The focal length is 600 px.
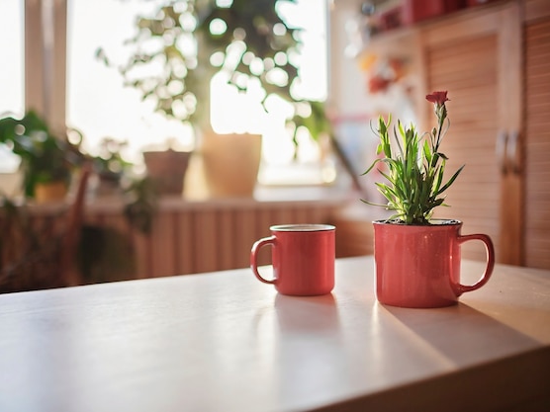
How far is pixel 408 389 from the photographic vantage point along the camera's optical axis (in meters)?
0.47

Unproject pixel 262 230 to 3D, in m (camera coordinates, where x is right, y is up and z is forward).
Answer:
(-0.05, -0.10, 2.34)

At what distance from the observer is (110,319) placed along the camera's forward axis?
701 mm

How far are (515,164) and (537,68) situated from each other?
265 millimetres

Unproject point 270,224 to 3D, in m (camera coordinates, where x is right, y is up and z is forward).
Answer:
(-0.02, -0.07, 2.37)

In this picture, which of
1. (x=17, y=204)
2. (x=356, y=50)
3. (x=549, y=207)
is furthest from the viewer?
(x=356, y=50)

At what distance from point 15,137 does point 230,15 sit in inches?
31.7

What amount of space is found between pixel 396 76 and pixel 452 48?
456 millimetres

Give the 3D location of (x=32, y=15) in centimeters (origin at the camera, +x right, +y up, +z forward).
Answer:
(-91, 72, 224)

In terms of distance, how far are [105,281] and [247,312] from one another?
1287 millimetres

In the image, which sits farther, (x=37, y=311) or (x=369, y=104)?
(x=369, y=104)

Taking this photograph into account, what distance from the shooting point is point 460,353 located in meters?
0.55

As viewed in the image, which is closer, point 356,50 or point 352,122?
point 356,50

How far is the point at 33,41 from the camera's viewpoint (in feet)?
7.39

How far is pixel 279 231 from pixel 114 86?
5.81ft

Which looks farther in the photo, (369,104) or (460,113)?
(369,104)

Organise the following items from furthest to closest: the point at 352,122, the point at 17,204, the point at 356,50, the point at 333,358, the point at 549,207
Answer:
the point at 352,122 > the point at 356,50 > the point at 17,204 > the point at 549,207 > the point at 333,358

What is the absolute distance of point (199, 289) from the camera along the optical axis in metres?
0.88

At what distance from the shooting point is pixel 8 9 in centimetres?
222

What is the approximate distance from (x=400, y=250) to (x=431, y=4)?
1.36 m

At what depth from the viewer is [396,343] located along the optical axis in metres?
0.58

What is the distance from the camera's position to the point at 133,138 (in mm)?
2411

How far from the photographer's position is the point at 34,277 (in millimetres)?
1672
